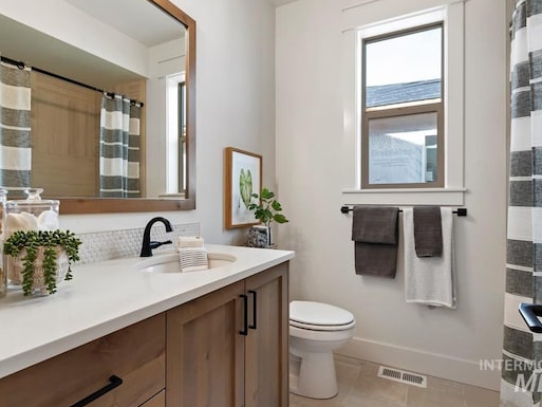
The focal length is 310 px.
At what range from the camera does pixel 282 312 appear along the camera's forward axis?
137cm

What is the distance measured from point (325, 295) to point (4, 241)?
200cm

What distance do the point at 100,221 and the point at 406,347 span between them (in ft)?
6.55

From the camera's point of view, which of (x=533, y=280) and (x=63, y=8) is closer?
(x=63, y=8)

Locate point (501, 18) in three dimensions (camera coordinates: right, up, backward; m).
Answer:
(1.35, 1.09, -1.82)

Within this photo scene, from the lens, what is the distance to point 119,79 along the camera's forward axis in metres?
1.29

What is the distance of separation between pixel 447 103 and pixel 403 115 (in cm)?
29

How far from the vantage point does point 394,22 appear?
2.14 m

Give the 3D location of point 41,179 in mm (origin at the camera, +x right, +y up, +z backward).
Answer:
(-750, 80, -1024)

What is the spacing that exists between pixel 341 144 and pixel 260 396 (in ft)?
5.51

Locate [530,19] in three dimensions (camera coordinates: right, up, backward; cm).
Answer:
(127, 90, -151)

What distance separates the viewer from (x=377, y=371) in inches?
81.5

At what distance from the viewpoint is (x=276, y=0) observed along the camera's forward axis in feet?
7.97

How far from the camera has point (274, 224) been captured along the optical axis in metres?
2.50

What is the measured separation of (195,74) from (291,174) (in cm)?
108

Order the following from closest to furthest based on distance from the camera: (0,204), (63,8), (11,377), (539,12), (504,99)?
(11,377) < (0,204) < (63,8) < (539,12) < (504,99)

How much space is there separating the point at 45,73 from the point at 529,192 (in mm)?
2102

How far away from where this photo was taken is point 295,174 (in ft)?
8.06

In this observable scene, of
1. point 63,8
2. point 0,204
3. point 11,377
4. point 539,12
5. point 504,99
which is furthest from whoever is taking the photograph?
point 504,99

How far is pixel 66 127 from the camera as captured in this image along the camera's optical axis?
3.58 feet

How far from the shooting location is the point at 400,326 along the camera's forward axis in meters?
2.11

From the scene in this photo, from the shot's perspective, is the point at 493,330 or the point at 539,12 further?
the point at 493,330
